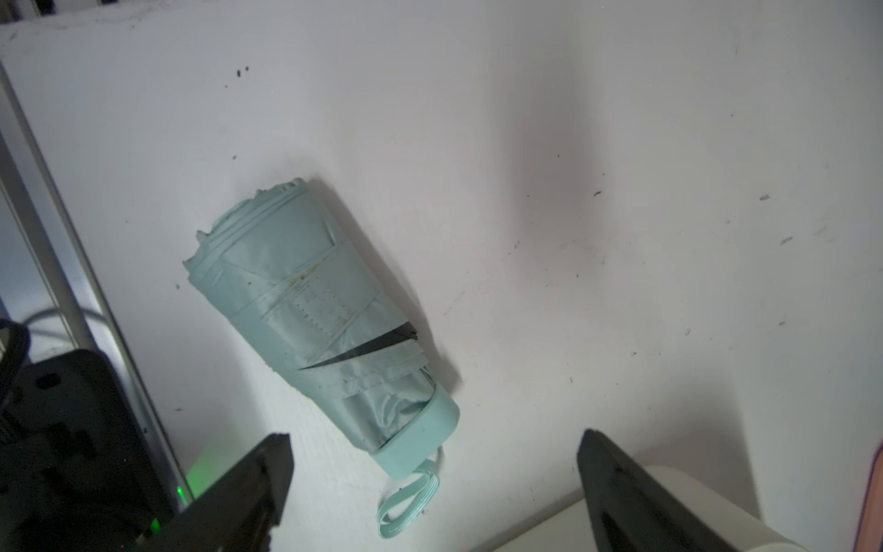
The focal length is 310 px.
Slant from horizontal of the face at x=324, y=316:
16 degrees
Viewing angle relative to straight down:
13 degrees
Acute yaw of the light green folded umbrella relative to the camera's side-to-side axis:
62 degrees
